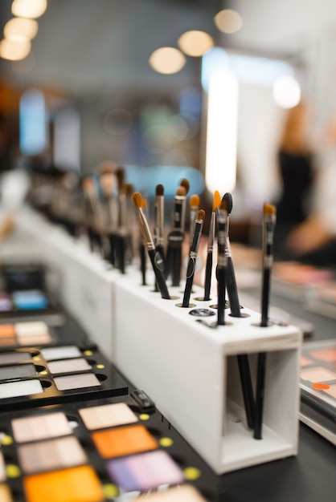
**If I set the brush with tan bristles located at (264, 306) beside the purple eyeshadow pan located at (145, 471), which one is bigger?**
The brush with tan bristles

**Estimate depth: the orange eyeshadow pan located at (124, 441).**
480 millimeters

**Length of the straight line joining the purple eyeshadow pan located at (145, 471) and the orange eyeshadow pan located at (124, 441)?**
35 millimeters

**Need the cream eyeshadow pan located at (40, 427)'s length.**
35 millimeters

